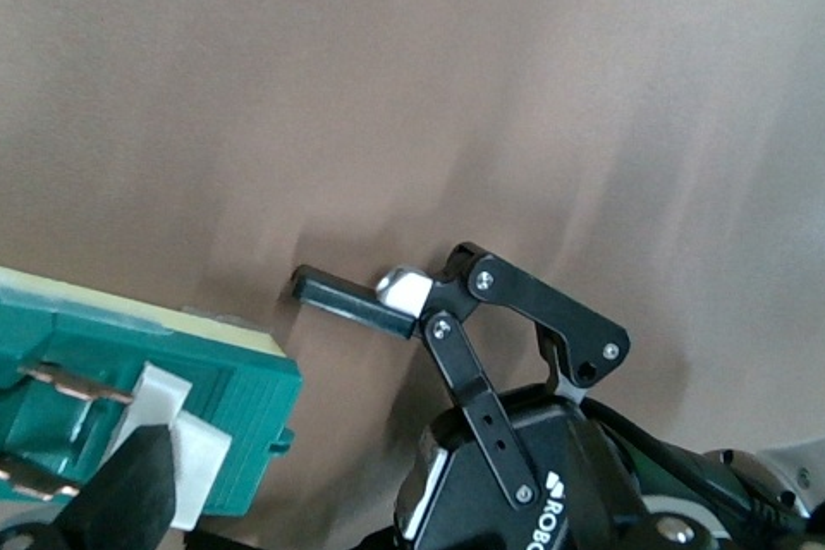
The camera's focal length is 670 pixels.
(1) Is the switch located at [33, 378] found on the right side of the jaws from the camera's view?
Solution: No.
